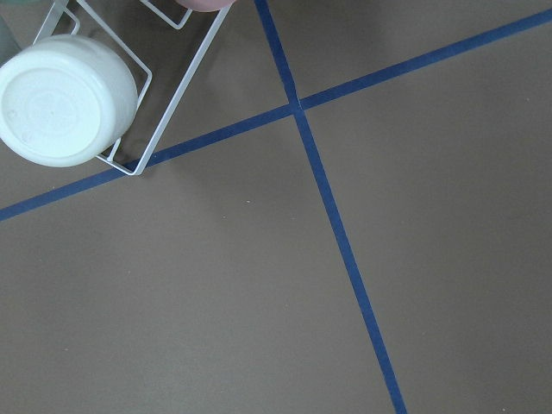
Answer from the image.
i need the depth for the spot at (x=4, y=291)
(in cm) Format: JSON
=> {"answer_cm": 37.6}
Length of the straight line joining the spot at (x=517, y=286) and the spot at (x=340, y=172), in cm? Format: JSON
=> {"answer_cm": 18.6}
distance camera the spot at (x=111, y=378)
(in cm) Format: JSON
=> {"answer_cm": 37.9}
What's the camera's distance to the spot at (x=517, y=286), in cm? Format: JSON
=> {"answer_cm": 35.4}
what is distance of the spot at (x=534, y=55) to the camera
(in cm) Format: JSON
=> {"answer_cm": 33.6}
